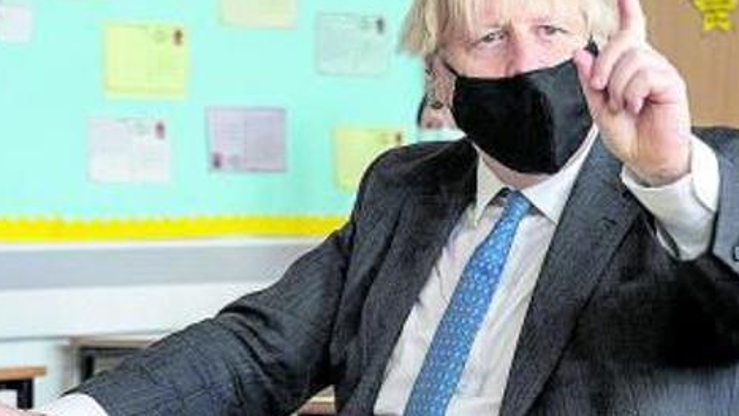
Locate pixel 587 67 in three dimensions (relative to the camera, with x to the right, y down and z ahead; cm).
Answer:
(20, -13, 250)

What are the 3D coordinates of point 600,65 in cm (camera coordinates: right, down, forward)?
(21, -13, 243)

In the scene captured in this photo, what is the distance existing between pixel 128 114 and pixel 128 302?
0.42 meters

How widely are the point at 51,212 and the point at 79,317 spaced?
0.79 ft

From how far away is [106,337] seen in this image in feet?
19.4

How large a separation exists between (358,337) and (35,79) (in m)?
2.99

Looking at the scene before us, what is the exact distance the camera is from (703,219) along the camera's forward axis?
100 inches

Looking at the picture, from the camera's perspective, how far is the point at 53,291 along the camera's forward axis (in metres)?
5.88

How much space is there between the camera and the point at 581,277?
2.76m

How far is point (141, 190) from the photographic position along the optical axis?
607 cm

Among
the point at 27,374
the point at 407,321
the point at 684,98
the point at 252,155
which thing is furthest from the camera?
the point at 252,155

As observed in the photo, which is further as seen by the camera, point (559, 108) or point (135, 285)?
point (135, 285)

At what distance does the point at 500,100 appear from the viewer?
2.78m

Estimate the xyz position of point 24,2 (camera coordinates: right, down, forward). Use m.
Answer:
(-0.74, -0.44, 5.85)

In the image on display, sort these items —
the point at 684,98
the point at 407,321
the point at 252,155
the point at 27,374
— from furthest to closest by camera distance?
the point at 252,155, the point at 27,374, the point at 407,321, the point at 684,98

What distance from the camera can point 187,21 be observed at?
620cm

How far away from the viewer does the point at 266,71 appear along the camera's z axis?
6.37 metres

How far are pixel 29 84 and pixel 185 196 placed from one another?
0.51m

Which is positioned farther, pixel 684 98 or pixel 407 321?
pixel 407 321

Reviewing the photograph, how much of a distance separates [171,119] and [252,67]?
0.97 ft

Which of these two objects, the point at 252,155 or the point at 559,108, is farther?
the point at 252,155

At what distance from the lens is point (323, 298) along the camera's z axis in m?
3.06

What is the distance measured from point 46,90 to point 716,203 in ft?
11.5
